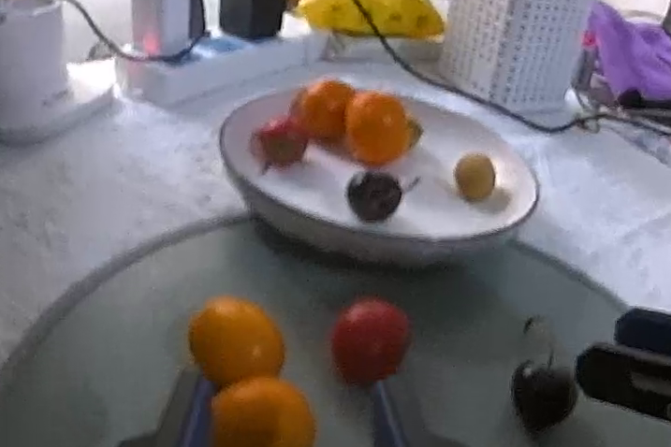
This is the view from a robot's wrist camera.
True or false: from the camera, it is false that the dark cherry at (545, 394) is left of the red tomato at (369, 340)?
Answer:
true
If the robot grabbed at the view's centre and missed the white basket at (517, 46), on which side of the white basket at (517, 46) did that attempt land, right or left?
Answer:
left
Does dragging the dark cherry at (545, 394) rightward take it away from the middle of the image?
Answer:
yes
